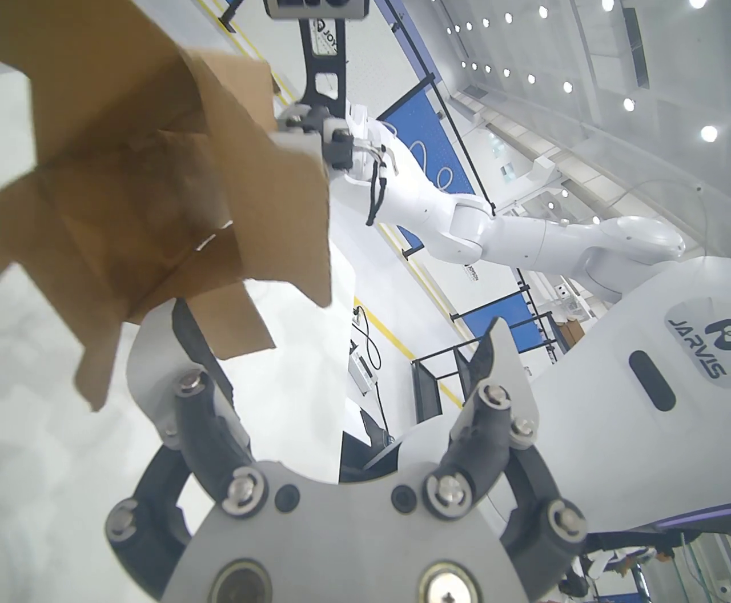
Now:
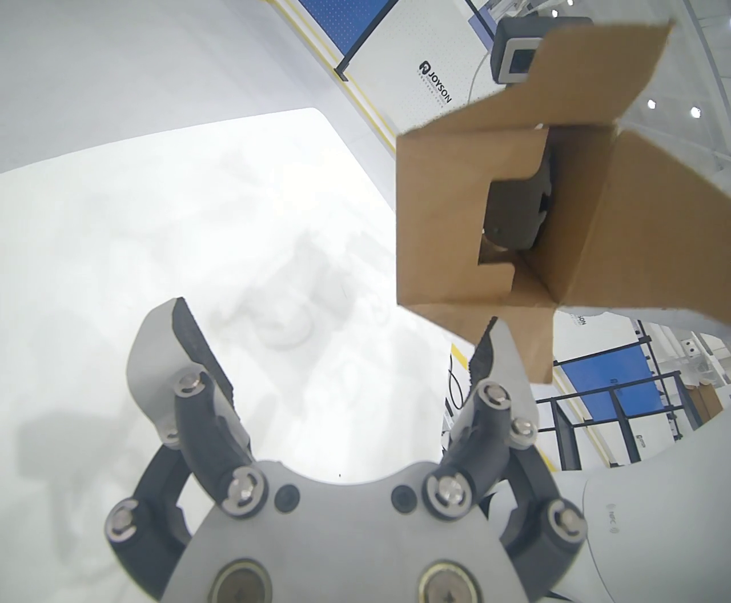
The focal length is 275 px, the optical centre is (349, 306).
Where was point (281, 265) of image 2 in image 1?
hidden
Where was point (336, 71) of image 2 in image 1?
[222, 22]
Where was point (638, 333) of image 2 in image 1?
[520, 283]
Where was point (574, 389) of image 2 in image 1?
[473, 336]
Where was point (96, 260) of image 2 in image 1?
out of view
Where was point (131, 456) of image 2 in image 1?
out of view
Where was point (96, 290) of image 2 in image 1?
out of view
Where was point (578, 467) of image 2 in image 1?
hidden
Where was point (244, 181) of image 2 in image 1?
hidden
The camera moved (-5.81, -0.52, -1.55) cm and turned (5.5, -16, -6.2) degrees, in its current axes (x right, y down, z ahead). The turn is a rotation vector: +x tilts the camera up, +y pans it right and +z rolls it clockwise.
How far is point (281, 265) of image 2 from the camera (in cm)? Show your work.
In image 1: hidden, so can't triangulate
Depth ≈ 35.5 cm
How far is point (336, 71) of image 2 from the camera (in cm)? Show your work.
In image 1: (222, 22)
Lens distortion: too large to triangulate
Depth ≈ 255.2 cm
